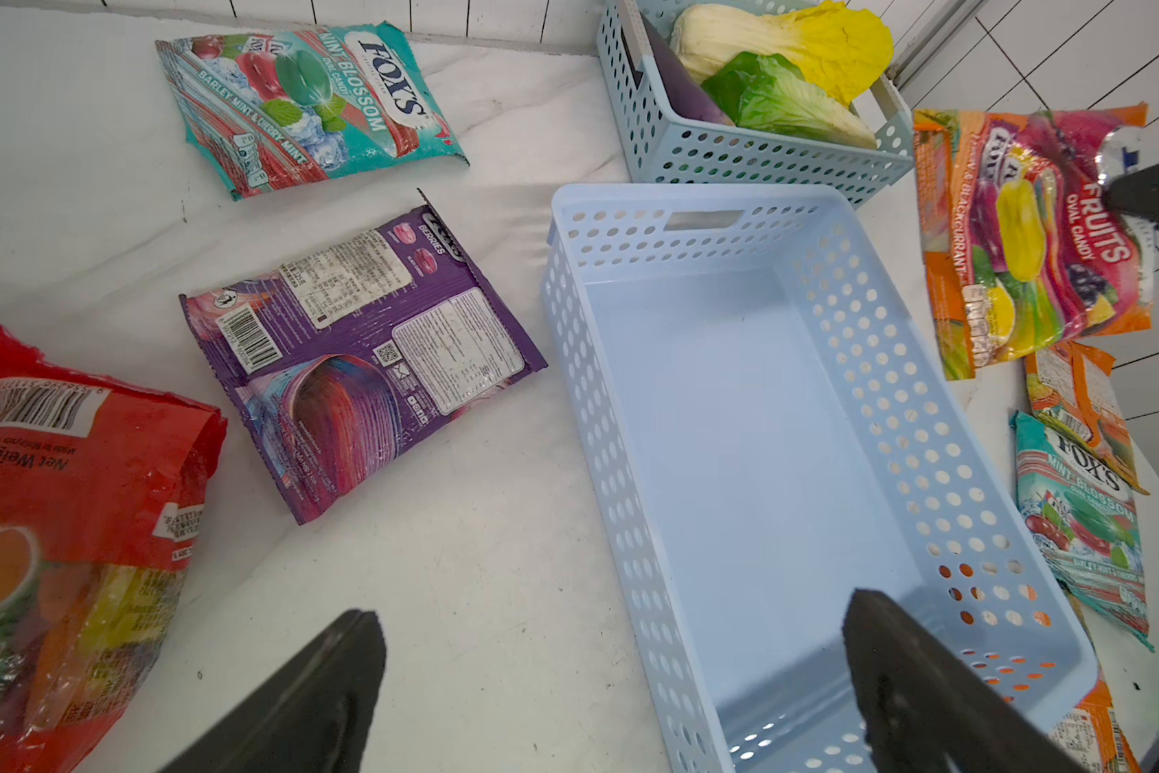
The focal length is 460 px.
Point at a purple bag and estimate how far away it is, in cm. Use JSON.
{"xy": [356, 348], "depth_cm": 25.6}
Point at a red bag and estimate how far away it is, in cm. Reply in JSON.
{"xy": [58, 465], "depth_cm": 17.7}
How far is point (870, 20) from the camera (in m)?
0.427
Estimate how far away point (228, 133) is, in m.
0.288
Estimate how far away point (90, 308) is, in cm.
24.2
